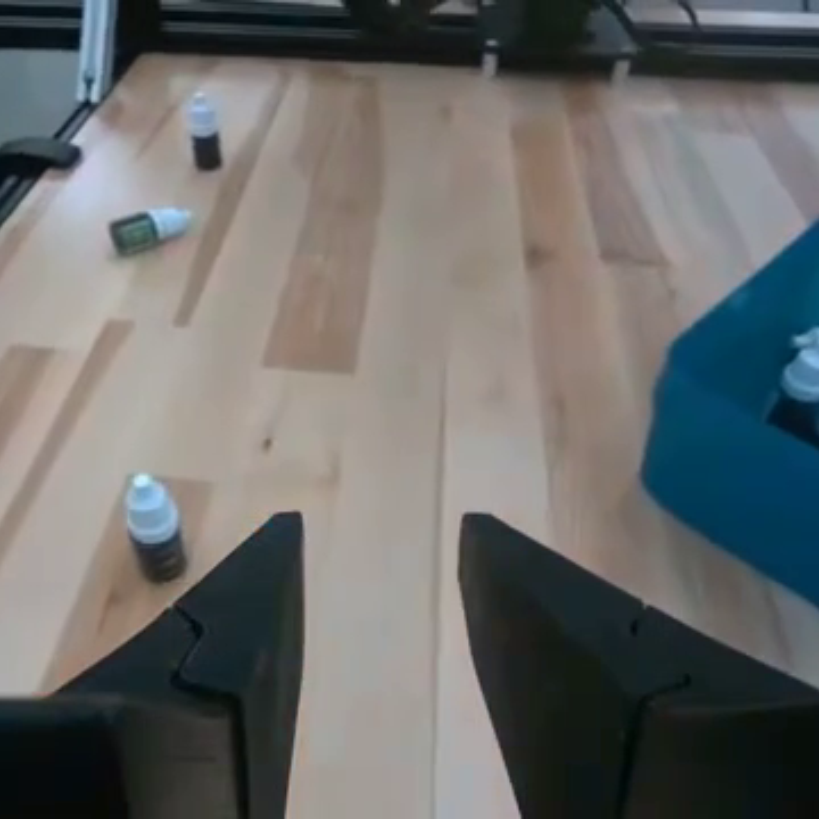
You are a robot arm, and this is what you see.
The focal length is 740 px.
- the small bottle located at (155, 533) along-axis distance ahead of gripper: 13.0 cm.
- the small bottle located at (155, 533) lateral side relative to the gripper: Left.
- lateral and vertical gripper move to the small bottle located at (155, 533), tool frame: 6.4 cm left; 7.3 cm down.
